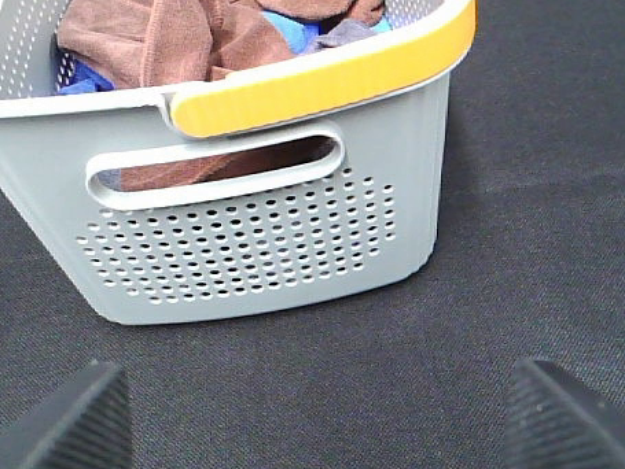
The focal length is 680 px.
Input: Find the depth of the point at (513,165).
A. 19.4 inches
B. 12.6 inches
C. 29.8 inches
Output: A
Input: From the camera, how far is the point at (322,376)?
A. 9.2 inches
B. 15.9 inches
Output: B
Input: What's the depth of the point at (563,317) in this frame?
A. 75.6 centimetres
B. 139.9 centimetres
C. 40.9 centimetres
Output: C
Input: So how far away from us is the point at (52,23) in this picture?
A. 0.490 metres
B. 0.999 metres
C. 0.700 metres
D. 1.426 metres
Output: A
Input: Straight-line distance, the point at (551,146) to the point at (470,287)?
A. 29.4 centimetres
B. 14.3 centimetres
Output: B
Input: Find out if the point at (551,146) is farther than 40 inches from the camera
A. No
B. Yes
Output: A
